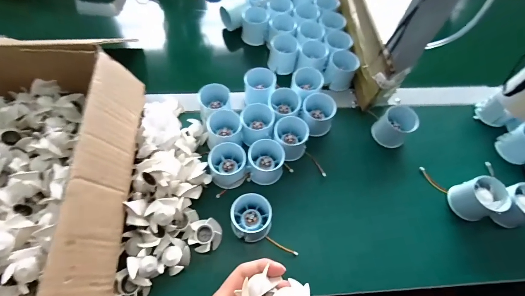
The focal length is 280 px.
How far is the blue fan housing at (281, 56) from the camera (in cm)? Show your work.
Opposite edges: (283, 32), (283, 75)
Physical size ≈ 8.1 cm
Size in the image = 75 − 32 = 43 px
Distance from the camera = focal length × physical size / size in the image = 280 × 8.1 / 43 = 52.7 cm
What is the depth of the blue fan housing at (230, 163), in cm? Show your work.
Opposite edges: (227, 142), (227, 189)
Physical size ≈ 7.0 cm
Size in the image = 189 − 142 = 47 px
Distance from the camera = focal length × physical size / size in the image = 280 × 7.0 / 47 = 41.7 cm
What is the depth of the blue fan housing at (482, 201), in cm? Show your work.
Opposite edges: (450, 208), (506, 188)
Physical size ≈ 8.7 cm
Size in the image = √((506 − 450)² + (208 − 188)²) = 59 px
Distance from the camera = focal length × physical size / size in the image = 280 × 8.7 / 59 = 41.3 cm
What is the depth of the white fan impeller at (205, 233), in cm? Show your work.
Opposite edges: (204, 219), (204, 253)
Physical size ≈ 4.6 cm
Size in the image = 253 − 219 = 34 px
Distance from the camera = focal length × physical size / size in the image = 280 × 4.6 / 34 = 37.9 cm
